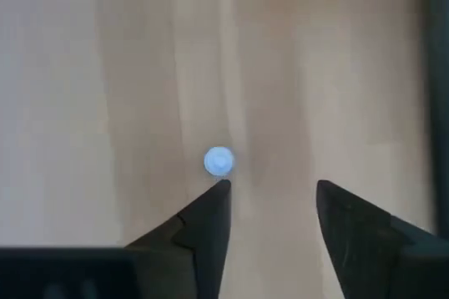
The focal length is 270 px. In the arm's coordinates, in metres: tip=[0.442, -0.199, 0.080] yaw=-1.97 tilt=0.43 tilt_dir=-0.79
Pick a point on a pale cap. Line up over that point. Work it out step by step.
Pale cap: pixel (219, 161)
Where the gripper would land: (237, 178)
Gap right in the image ≈ -0.014 m
Gap up in the image ≈ 0.012 m
Image right, in the arm's axes = (cos(yaw), sin(yaw)) = (cos(-1.97), sin(-1.97)) = (-0.389, -0.921)
Image up, in the arm's axes = (-sin(yaw), cos(yaw)) = (0.921, -0.389)
Move = gap right * image right + gap up * image up = -0.014 * (-0.389, -0.921) + 0.012 * (0.921, -0.389) = (0.016, 0.008) m
Goal = tip + move = (0.442, -0.199) + (0.016, 0.008) = (0.458, -0.191) m
Length of the move = sqrt(0.016^2 + 0.008^2) = 0.018 m
Lined up before moving (within 0.02 m)? 0.018 < 0.02, so yes
